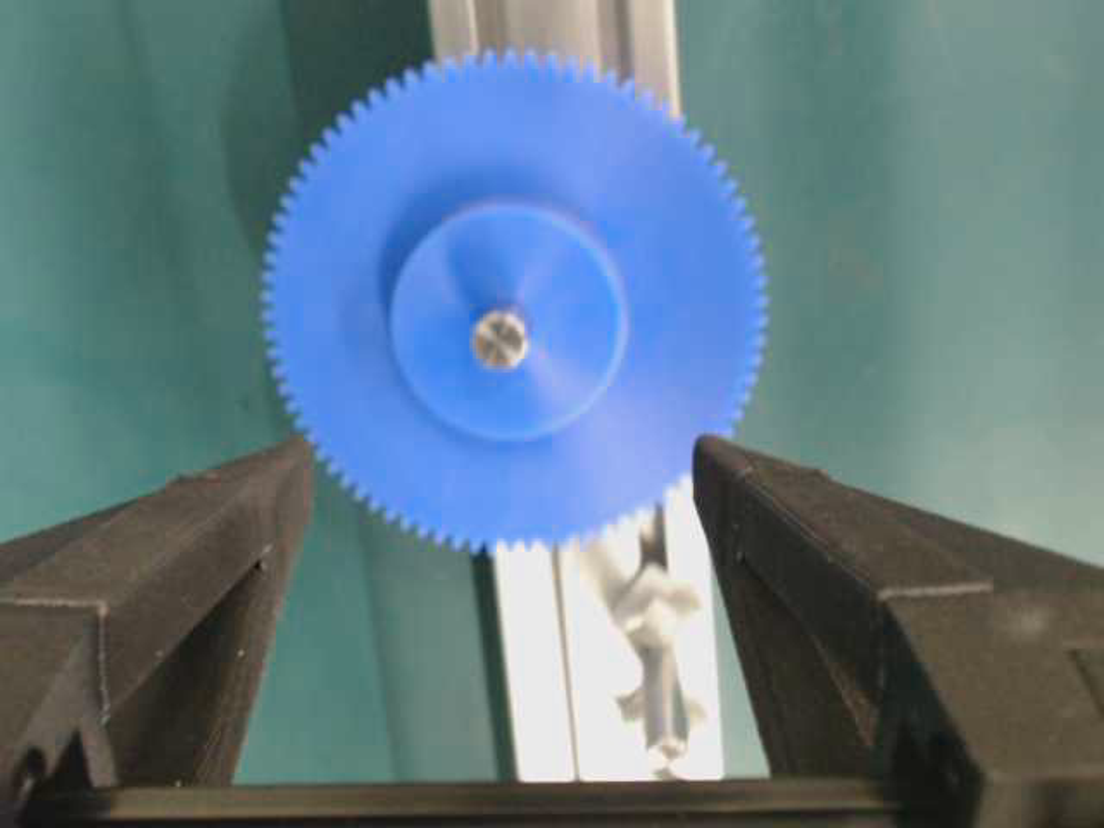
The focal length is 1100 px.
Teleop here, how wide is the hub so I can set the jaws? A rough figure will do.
about 6 cm
